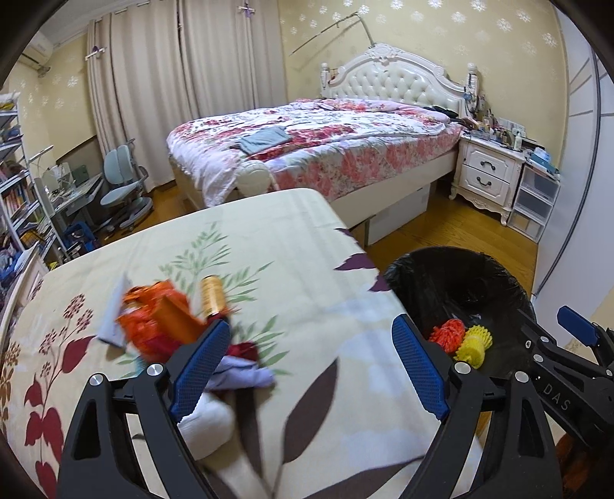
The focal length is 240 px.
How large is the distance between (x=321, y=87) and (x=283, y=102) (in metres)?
0.591

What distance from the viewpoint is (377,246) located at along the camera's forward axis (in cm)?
125.6

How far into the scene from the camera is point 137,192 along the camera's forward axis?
1.801m

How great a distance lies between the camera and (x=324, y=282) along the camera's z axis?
0.785 ft

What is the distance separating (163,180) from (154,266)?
106.31 inches

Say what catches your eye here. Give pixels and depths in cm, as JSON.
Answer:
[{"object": "floral table", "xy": [269, 245], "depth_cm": 29.2}]

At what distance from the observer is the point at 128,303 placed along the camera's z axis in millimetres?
181

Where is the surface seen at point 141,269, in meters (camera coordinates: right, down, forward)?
(-0.243, 0.016, 0.279)

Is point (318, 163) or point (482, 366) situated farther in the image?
point (318, 163)

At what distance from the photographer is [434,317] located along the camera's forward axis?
1.195 feet

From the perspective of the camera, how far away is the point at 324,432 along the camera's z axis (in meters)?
0.129

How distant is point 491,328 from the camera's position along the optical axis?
0.313 meters

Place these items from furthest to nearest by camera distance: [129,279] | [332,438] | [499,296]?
[499,296]
[129,279]
[332,438]

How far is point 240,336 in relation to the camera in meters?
0.194

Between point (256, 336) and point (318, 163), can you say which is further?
point (318, 163)

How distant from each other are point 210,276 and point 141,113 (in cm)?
278.0

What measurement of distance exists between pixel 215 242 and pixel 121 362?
20.2 cm

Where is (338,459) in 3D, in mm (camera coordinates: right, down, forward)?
(20, 134, 113)
